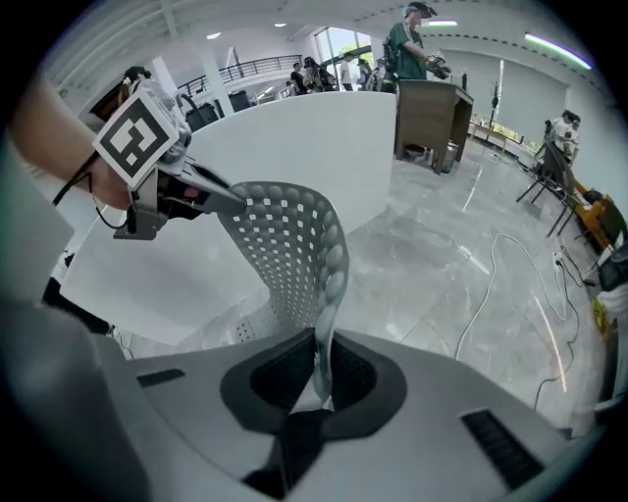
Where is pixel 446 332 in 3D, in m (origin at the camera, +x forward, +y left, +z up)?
(0.373, -0.442, -0.261)

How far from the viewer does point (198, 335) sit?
1.684 ft

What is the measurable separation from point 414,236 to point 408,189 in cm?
46.2

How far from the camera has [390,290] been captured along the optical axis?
51.2cm

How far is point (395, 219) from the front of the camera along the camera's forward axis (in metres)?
0.725

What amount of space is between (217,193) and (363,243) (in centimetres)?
61.3

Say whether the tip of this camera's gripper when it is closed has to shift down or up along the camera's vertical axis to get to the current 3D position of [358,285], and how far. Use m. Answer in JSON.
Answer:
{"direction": "down", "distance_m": 0.061}

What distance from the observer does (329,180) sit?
0.473 m

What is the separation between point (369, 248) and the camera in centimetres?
64.5

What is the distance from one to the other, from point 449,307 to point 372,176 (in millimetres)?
600

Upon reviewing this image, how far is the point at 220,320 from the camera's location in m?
0.549

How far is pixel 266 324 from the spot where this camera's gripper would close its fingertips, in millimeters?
484

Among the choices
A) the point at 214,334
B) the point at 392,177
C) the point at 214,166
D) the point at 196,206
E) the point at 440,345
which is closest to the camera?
the point at 196,206

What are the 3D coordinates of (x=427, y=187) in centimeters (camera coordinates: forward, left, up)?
(86.2, -79.0, 48.7)

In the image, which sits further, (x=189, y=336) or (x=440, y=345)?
(x=189, y=336)

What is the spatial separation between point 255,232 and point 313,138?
1.117 ft

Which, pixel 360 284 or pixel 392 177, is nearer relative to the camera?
pixel 360 284

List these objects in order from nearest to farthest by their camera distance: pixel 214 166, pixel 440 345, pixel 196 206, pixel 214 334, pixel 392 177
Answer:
1. pixel 196 206
2. pixel 214 166
3. pixel 440 345
4. pixel 214 334
5. pixel 392 177

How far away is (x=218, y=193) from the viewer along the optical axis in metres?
0.157

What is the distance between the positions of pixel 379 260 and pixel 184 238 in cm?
68.7

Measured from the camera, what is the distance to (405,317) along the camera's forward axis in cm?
44.5

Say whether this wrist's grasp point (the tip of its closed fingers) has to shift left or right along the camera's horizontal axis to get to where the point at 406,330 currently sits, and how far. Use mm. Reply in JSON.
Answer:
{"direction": "right", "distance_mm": 305}

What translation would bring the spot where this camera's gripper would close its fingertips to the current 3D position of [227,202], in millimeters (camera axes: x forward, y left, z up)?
(67, 111, 124)

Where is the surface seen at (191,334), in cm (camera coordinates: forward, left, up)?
(51.8, 57.3, -36.4)

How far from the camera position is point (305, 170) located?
40.5 centimetres

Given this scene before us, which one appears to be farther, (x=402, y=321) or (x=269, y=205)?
(x=402, y=321)

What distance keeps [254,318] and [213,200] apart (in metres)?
0.499
